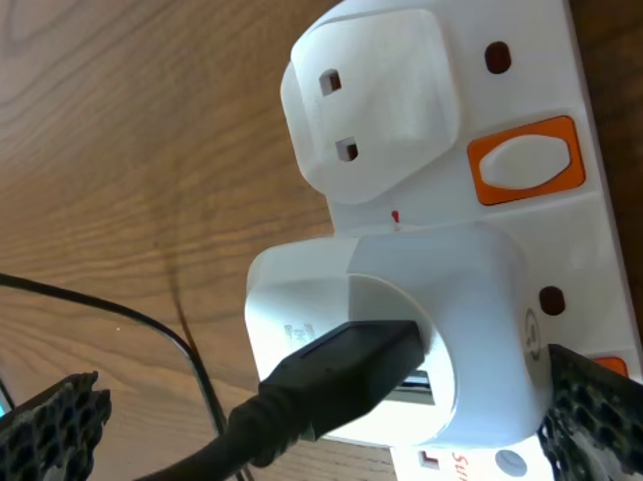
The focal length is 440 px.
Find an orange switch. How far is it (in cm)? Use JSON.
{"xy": [519, 164], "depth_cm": 9.6}
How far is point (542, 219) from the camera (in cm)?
9.6
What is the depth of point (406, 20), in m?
0.102
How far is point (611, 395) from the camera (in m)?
0.073
